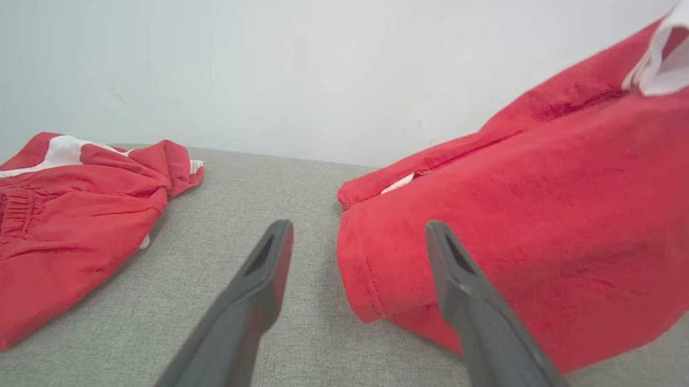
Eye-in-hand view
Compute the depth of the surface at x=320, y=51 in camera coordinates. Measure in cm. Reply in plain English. Roughly 60.4 cm.
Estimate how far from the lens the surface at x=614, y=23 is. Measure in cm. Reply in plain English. 60.7 cm, roughly.
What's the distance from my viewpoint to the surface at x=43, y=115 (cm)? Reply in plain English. Roughly 61.8 cm.
